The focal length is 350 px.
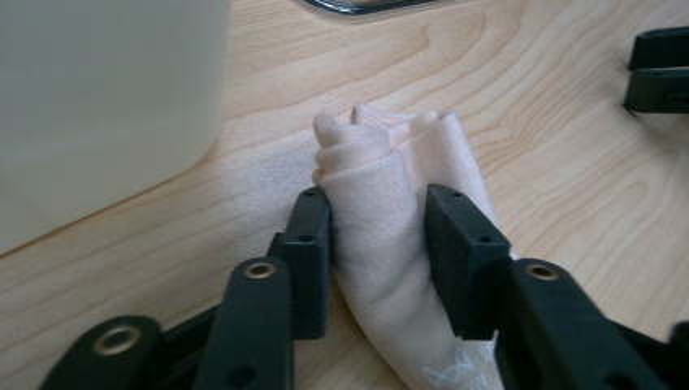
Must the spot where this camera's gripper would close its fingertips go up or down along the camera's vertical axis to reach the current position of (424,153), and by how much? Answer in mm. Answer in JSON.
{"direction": "up", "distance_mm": 20}

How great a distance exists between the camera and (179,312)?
0.309 ft

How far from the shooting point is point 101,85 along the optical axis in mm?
62

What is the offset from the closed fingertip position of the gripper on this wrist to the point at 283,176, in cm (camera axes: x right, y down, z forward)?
(-3.1, -1.4, 0.8)

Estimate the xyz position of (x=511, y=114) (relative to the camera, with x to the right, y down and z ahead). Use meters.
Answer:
(0.082, -0.040, 0.174)

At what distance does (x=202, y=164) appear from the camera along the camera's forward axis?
0.115 m

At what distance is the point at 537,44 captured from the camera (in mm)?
213

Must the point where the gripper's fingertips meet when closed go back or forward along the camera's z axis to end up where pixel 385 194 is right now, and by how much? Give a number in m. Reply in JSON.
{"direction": "back", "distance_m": 0.025}

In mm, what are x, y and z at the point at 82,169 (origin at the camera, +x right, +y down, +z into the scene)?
(-58, -6, 77)

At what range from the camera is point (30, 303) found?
0.086m

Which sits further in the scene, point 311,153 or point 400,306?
point 311,153

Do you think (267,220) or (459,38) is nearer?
(267,220)

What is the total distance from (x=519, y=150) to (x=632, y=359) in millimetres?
132

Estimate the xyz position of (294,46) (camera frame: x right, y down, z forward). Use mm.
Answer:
(-21, -64, 151)

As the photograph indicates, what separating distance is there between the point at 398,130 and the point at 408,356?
6.2cm

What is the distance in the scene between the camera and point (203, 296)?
0.098 metres

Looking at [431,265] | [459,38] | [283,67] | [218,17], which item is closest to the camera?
[218,17]

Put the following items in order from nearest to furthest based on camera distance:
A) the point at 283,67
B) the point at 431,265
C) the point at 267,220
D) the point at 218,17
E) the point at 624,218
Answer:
the point at 218,17 → the point at 431,265 → the point at 267,220 → the point at 283,67 → the point at 624,218

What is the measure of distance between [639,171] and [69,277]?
24.8 centimetres

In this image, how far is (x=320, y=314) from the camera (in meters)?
0.075

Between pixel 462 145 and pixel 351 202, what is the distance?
39 mm

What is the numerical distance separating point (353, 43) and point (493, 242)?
12.5cm

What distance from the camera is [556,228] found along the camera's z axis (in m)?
0.149

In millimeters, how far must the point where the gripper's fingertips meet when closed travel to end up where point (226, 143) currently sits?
56

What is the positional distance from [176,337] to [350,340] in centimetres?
5.6

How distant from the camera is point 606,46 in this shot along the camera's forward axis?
0.785 ft

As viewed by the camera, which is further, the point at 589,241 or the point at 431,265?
the point at 589,241
